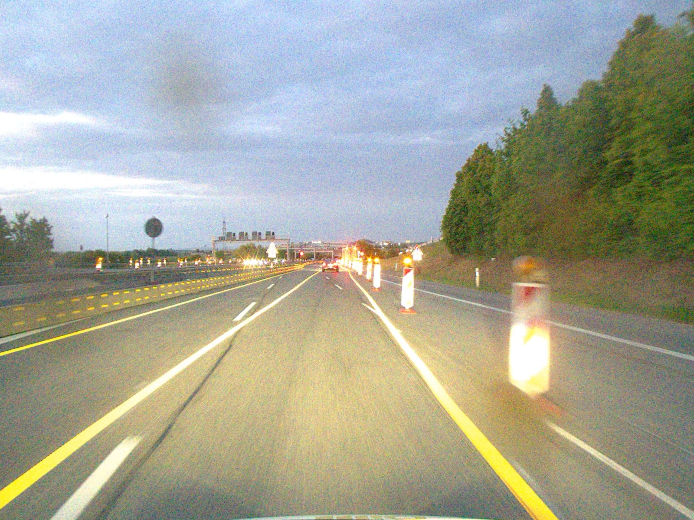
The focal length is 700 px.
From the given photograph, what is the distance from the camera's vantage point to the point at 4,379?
853 centimetres

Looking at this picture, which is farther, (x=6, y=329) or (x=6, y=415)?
(x=6, y=329)

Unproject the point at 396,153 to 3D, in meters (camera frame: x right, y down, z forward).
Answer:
(1.42, -2.93, 20.13)

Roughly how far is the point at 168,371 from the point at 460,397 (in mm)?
3914

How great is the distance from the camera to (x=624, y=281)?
29.5m

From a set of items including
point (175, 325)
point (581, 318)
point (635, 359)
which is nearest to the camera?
point (635, 359)

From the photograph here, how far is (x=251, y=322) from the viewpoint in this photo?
1659 centimetres

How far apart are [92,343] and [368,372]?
216 inches

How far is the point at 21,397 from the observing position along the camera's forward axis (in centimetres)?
752

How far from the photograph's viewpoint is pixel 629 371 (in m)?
9.72

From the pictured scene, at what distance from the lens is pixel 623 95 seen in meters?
36.1

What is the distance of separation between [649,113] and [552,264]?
1445 centimetres

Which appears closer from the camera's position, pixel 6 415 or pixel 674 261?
pixel 6 415

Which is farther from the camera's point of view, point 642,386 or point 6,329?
point 6,329

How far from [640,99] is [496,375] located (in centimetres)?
2360

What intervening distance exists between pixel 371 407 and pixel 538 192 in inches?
1624

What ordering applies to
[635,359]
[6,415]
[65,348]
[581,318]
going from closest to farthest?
[6,415]
[635,359]
[65,348]
[581,318]

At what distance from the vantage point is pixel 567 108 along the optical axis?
46023 millimetres

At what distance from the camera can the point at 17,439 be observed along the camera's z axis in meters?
5.77

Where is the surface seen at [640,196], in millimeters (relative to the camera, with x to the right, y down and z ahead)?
(14484, -3010, 34865)

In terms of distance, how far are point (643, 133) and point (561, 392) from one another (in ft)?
87.0

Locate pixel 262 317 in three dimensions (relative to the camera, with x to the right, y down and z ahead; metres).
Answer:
(-2.15, 1.39, 17.78)

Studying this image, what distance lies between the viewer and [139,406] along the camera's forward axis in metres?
7.20
